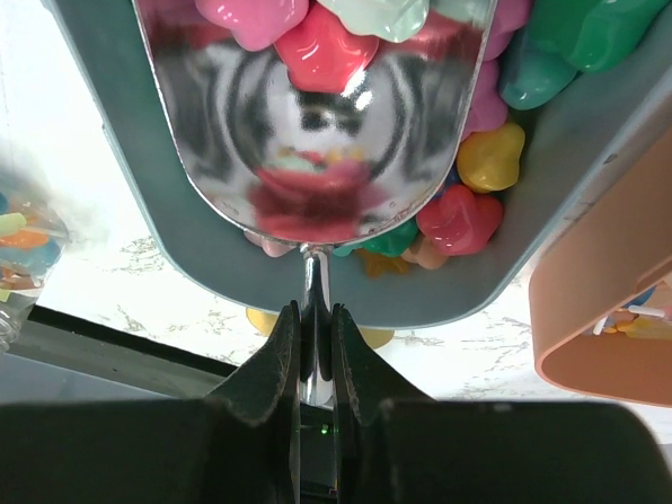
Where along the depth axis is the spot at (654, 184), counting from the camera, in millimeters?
120 millimeters
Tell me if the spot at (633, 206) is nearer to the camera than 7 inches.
Yes
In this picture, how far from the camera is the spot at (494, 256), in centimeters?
12.9 centimeters
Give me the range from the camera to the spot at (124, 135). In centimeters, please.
10.0 centimeters
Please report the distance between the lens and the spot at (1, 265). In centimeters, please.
19.0 centimeters
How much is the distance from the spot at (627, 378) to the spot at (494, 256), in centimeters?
11.3 centimeters
